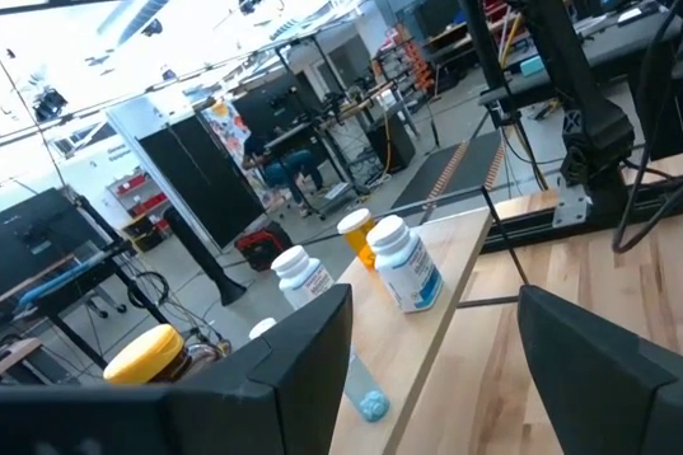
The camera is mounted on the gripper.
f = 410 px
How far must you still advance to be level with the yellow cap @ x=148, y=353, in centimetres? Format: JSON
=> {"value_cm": 11.3}
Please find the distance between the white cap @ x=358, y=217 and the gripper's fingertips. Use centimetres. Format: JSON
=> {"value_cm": 40.4}
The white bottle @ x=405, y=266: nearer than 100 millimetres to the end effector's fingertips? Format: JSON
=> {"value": false}
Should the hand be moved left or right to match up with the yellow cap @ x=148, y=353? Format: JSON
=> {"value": "left"}
